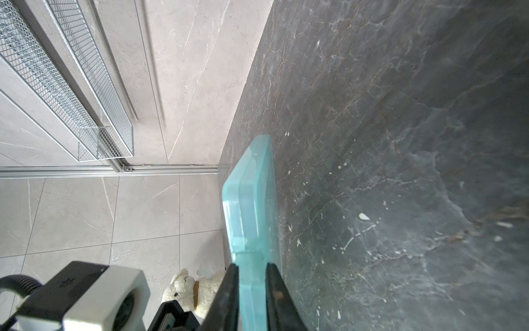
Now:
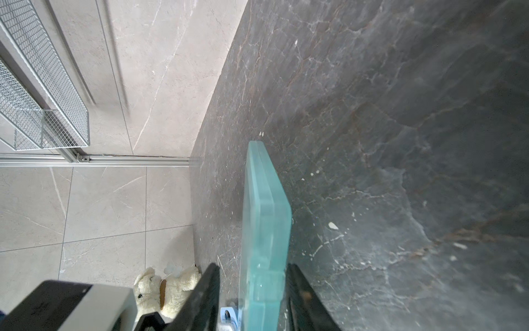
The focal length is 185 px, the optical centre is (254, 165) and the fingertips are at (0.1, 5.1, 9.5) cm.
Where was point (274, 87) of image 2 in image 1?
[298, 88]
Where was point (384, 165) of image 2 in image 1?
[414, 150]
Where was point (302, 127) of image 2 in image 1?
[327, 122]
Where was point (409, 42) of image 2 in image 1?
[433, 26]
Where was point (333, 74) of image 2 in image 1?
[356, 68]
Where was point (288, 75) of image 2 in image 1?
[311, 74]
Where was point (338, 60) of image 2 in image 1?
[361, 53]
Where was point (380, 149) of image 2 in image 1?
[409, 134]
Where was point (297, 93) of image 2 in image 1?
[321, 91]
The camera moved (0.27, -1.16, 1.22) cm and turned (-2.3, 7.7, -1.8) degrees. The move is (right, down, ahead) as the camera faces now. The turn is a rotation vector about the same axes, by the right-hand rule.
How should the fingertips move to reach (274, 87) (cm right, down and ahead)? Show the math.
Match in image 1: (298, 88)
Lens distortion: small
Without the rotation = (298, 88) rotated by (2.3, -7.7, 1.8) degrees = (275, 82)
Parallax in y = 82 − 87 = -5 px, too small to triangulate
Estimated depth ≈ 23.8 cm
Right of the camera ≈ 2.5 cm
Down from the camera ≈ -9.4 cm
Offset = (right, down, depth) − fingertips = (2.5, -9.4, 23.8) − (0.1, 5.1, 9.5) = (2.4, -14.5, 14.3) cm
If I closed now, would that point be between the fingertips? no
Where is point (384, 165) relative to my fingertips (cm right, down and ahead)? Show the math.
Match in image 1: (414, 150)
Lens distortion: small
Without the rotation = (414, 150) rotated by (2.3, -7.7, 1.8) degrees = (376, 149)
Parallax in y = 149 − 165 = -16 px
Pixels from centre = 149 − 165 = -16 px
Depth = (focal length × move down − pixels from centre × move ahead) / parallax = (185 × (-1.16) − (-16) × 1.22) / (-16) = (-214.6 − (-19.52)) / (-16) = -195.08 / (-16) = 12.2 cm
Right of the camera = (x − centre x) × depth / focal length = (384 − 254) × 12.2 / 185 = 8.6 cm
Down from the camera = (y − centre y) × depth / focal length = (165 − 165) × 12.2 / 185 = 0.0 cm
Offset = (right, down, depth) − fingertips = (8.6, 0.0, 12.2) − (0.1, 5.1, 9.5) = (8.5, -5.1, 2.7) cm
If I closed now, would that point be between the fingertips? no
